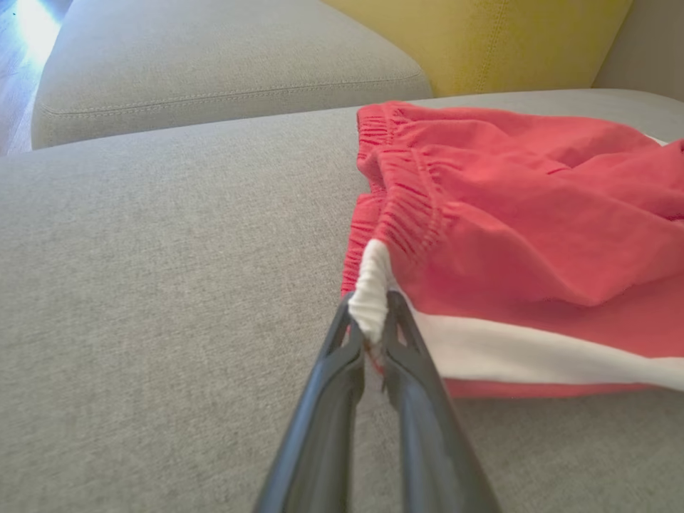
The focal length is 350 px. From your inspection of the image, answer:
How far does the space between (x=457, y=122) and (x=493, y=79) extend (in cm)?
43.9

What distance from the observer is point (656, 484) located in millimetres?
107

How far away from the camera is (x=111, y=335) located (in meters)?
0.14

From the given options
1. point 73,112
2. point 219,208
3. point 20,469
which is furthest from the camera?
point 73,112

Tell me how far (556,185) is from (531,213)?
0.052ft

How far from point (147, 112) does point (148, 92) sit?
0.03 metres

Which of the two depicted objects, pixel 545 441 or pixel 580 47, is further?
pixel 580 47

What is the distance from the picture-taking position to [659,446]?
115 millimetres

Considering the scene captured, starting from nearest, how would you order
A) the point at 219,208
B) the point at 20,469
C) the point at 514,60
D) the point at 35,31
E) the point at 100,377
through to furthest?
the point at 20,469 < the point at 100,377 < the point at 219,208 < the point at 514,60 < the point at 35,31

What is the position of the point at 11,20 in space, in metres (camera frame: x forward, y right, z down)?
(1.988, -1.827, -1.309)

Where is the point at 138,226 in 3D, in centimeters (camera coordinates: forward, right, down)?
(18.9, -10.5, -1.5)

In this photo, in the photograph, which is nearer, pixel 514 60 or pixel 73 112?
pixel 73 112

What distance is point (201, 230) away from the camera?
186mm

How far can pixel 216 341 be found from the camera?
14.0 cm

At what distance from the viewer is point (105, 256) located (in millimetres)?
173

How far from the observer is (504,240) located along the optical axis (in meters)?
0.13

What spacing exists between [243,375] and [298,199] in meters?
0.11

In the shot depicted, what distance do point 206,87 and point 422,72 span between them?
1.119ft

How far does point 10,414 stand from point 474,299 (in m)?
0.17

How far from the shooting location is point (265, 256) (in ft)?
0.57

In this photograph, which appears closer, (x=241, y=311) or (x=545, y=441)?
(x=545, y=441)

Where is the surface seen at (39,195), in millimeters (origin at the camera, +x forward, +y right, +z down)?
(215, -178, -36)

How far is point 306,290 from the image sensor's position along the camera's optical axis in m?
0.16
